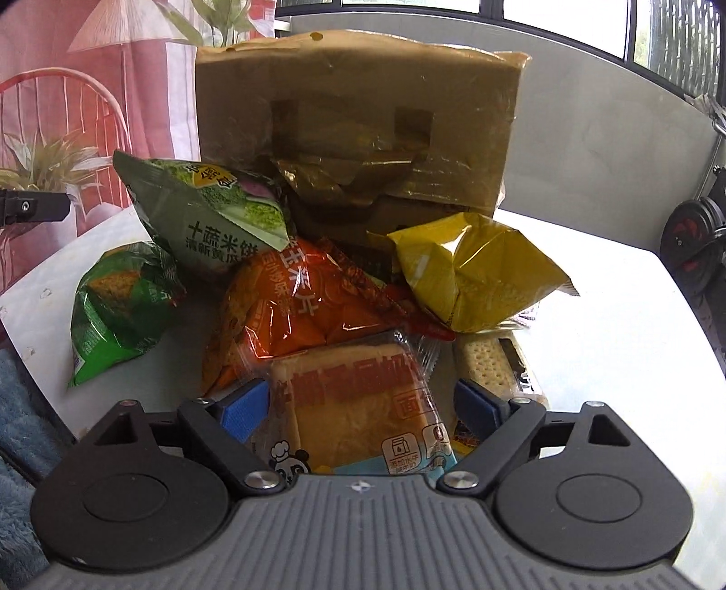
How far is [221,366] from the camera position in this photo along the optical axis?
0.18 m

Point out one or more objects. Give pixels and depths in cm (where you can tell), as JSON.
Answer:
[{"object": "brown cardboard box", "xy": [359, 118], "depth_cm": 23.0}, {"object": "bright green bag", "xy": [118, 309], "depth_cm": 20.0}, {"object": "yellow bag", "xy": [472, 277], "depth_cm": 19.3}, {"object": "wrapped bread packet", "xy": [359, 404]}, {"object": "cracker pack", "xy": [488, 363], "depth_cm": 21.0}, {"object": "orange bag", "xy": [300, 304], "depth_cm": 20.4}]

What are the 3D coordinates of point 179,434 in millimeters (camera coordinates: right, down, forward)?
(-50, 37, 78)

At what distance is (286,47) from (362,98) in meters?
0.08

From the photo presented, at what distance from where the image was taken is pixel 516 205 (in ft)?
4.84

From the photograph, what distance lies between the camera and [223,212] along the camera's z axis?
194mm

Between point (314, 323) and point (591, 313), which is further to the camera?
point (591, 313)

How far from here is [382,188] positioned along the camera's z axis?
0.25 metres

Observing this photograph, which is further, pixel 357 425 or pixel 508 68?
pixel 508 68

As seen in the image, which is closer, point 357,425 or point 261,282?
point 357,425

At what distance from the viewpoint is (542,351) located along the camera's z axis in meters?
0.25

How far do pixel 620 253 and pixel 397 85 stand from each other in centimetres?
44.6

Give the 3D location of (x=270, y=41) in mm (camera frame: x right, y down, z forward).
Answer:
(-75, -212, 212)

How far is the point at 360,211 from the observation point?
10.83 inches

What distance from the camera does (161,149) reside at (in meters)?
0.55

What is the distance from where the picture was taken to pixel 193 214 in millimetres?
196

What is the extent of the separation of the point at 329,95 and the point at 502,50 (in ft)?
4.47

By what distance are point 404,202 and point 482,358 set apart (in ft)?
0.43
